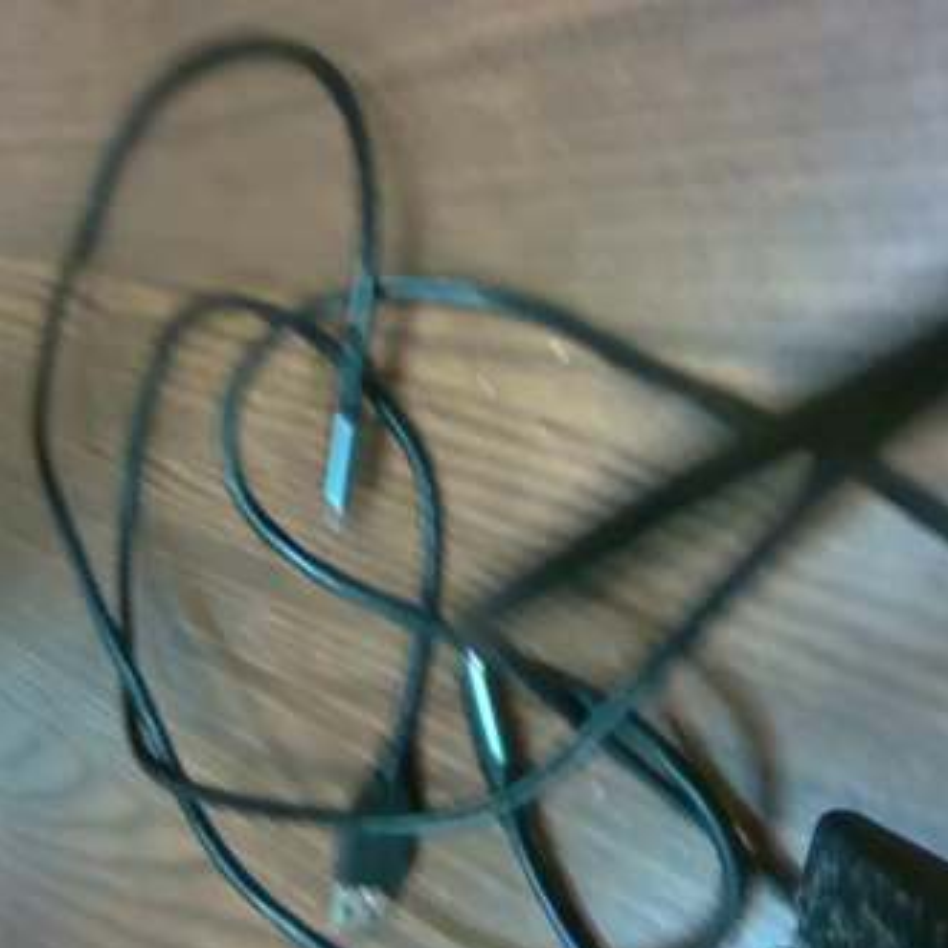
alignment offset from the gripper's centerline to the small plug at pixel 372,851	Right by 0.4 centimeters; down by 9.7 centimeters.
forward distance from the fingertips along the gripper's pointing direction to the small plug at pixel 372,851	9.9 centimeters.
